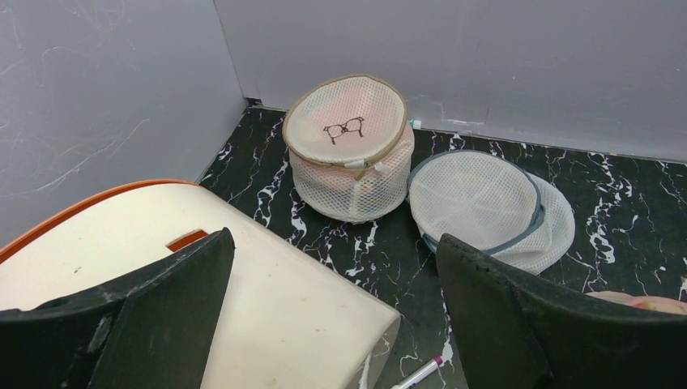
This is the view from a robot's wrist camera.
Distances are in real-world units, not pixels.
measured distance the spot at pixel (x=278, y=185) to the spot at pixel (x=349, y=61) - 234 mm
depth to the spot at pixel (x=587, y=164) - 521 mm
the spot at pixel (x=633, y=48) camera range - 446 mm
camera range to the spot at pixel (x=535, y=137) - 562 mm
